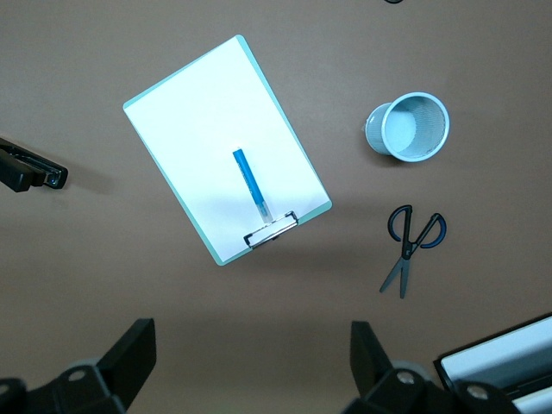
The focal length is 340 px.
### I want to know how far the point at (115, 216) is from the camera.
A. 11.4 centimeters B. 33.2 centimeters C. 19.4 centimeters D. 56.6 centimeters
D

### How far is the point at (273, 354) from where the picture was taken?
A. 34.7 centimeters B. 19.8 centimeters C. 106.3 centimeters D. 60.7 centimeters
D

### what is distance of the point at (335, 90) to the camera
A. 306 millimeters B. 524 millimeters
B

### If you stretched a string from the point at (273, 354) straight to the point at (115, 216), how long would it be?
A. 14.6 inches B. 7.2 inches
A

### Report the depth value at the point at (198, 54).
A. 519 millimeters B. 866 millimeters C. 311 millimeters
A

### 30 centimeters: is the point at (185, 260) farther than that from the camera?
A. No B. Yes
B

